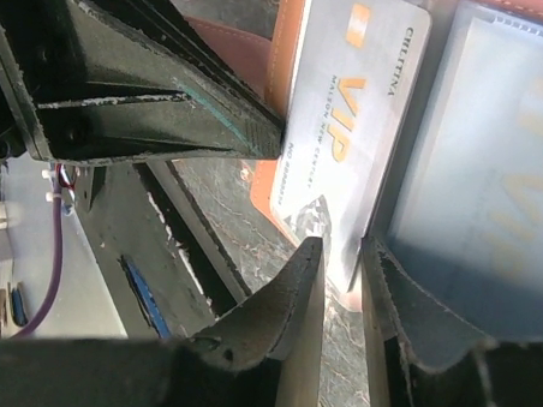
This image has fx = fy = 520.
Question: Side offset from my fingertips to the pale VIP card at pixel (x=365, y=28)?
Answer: right 0.6 centimetres

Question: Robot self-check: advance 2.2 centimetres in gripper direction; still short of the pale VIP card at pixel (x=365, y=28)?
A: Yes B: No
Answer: A

